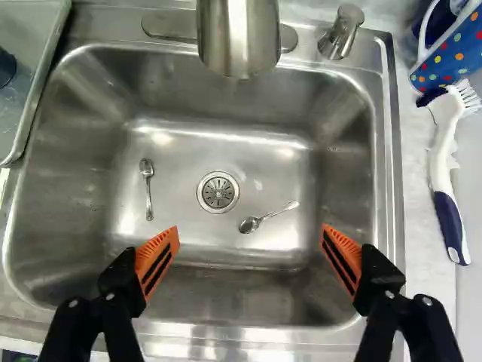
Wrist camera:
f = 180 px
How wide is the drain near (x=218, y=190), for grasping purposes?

about 0.111 m

